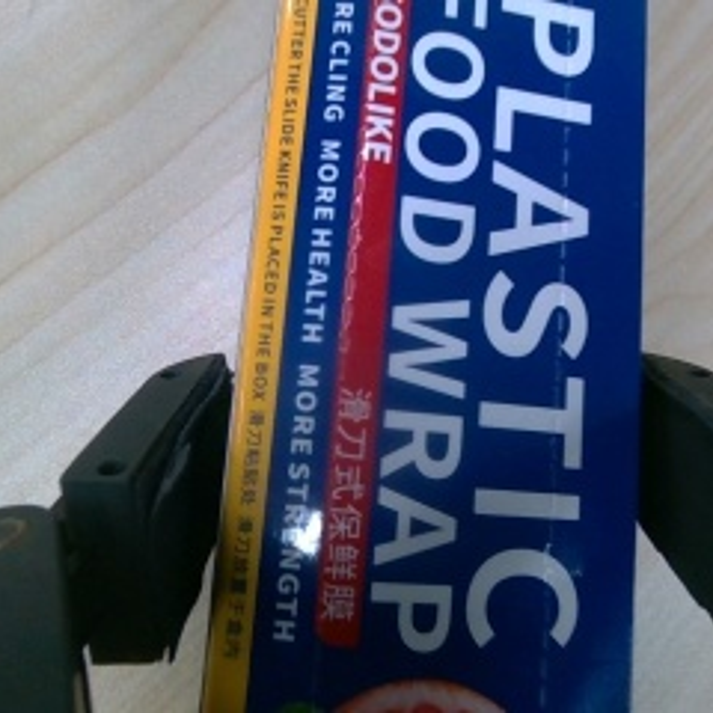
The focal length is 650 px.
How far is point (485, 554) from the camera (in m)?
0.066
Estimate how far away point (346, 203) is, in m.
0.072
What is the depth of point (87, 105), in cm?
13.0
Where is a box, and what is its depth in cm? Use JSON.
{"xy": [423, 586], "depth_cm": 6.5}
